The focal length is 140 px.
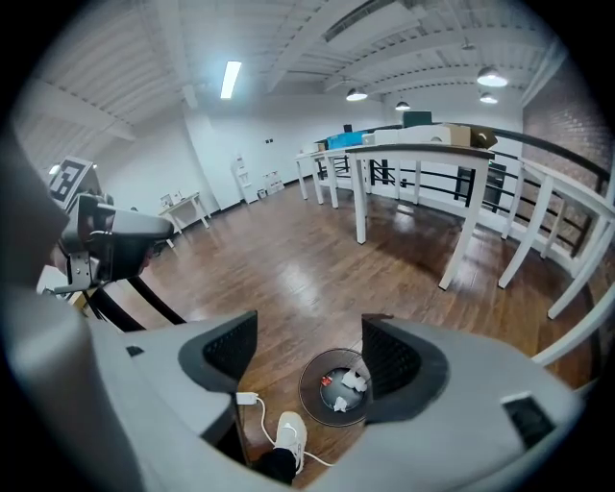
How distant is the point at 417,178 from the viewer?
1378 millimetres

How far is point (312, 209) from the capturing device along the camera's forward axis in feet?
6.708

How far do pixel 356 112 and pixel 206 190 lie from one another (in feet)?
18.489

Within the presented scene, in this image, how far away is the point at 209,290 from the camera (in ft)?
3.621

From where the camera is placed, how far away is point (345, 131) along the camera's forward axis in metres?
3.030

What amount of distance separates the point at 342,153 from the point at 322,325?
1496 mm

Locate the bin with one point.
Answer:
(306,387)

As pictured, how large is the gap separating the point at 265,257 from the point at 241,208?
237.1cm

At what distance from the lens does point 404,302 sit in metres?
0.696

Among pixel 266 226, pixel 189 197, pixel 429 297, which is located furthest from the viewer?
pixel 189 197

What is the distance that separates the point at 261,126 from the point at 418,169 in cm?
372.1

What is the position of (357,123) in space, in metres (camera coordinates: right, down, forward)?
(1.844, -4.496, 4.360)

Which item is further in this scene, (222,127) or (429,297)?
(222,127)

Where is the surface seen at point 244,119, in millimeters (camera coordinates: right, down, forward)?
(-1584, -3074, 2773)

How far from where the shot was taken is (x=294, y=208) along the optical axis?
2278mm

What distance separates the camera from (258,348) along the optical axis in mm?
660

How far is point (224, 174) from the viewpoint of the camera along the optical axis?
118.66 inches

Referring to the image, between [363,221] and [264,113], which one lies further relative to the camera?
[264,113]
